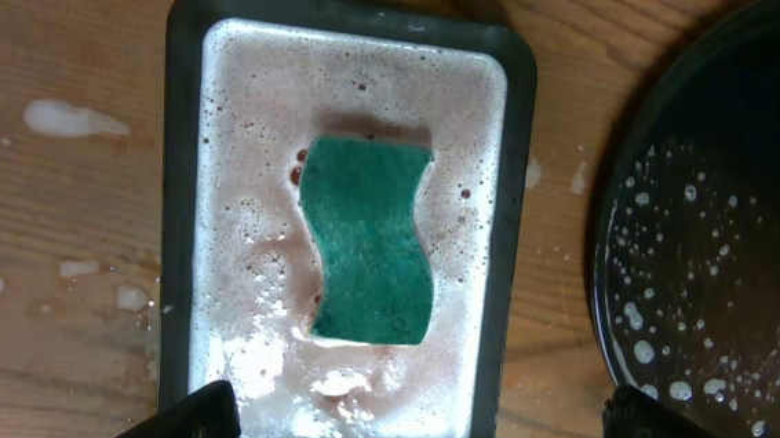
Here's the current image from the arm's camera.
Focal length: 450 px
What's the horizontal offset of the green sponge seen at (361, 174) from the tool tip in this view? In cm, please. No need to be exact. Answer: Looks like 3 cm to the left.
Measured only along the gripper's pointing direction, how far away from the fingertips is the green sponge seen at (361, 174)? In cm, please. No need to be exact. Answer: 17 cm in the pointing direction.
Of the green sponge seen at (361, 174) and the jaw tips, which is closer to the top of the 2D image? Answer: The green sponge seen at (361, 174) is nearer the top of the 2D image than the jaw tips.
